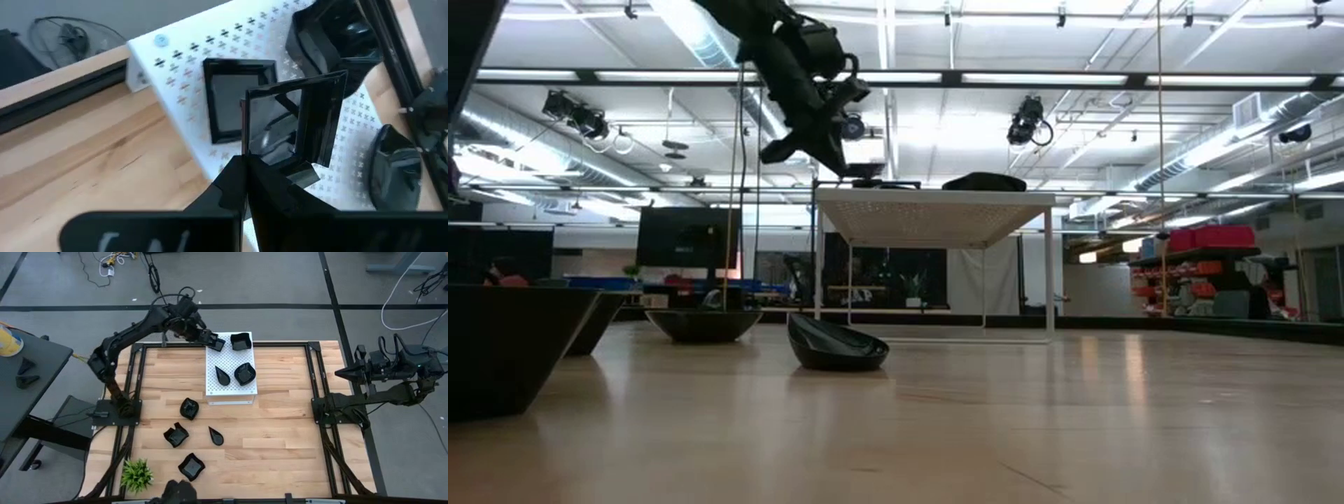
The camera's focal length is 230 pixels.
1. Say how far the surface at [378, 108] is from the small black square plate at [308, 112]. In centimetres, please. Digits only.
47.0
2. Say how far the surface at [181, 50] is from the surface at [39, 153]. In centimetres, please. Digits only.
20.1
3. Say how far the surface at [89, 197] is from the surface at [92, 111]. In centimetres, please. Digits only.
10.1
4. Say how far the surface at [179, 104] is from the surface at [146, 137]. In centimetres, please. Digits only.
13.8
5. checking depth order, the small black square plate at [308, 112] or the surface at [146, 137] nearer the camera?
small black square plate at [308, 112]
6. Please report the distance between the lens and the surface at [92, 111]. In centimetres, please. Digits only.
26.7
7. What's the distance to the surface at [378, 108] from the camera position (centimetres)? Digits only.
49.1
